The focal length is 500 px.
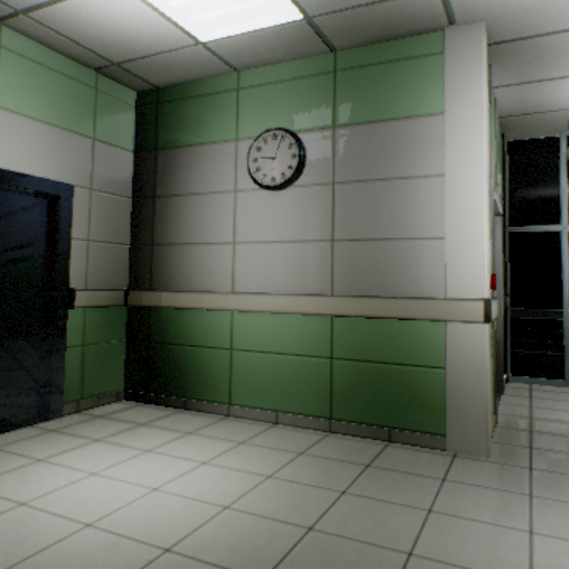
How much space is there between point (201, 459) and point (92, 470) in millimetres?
710

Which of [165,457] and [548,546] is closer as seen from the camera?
[548,546]

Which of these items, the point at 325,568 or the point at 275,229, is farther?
the point at 275,229

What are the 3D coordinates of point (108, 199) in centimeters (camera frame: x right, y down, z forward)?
(-179, -88, 499)

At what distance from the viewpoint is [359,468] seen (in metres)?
3.46

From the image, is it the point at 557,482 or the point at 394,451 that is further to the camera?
the point at 394,451

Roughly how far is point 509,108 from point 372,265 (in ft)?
9.81

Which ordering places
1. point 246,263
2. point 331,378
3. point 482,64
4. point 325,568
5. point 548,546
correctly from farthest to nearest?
point 246,263 → point 331,378 → point 482,64 → point 548,546 → point 325,568

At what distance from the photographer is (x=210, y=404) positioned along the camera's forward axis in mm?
4794

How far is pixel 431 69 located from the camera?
3897 mm

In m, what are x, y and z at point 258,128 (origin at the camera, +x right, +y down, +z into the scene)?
(-0.24, -1.49, 4.60)

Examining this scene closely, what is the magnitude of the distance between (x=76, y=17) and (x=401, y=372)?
12.5 ft

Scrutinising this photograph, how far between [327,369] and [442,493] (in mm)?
1445

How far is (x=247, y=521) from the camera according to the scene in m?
2.69

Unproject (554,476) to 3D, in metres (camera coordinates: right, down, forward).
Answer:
(1.78, 1.25, 3.39)

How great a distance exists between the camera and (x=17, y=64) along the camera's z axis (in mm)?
4034

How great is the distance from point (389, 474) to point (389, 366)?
928 millimetres

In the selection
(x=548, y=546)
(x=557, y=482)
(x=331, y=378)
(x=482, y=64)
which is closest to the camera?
(x=548, y=546)

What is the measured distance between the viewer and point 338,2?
137 inches

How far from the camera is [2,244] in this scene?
13.5 feet

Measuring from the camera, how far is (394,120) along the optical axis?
4.03 metres

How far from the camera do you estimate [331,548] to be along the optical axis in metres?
2.44

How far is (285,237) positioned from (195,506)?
237cm
